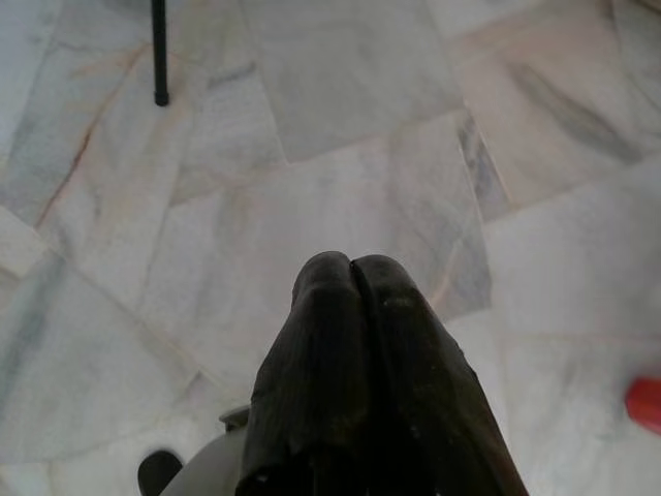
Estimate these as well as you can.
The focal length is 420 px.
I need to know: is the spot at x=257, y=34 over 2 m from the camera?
No
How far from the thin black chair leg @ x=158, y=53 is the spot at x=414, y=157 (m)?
~0.438 m
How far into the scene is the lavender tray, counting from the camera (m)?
Not in view
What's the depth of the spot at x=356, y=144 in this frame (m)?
~0.698 m
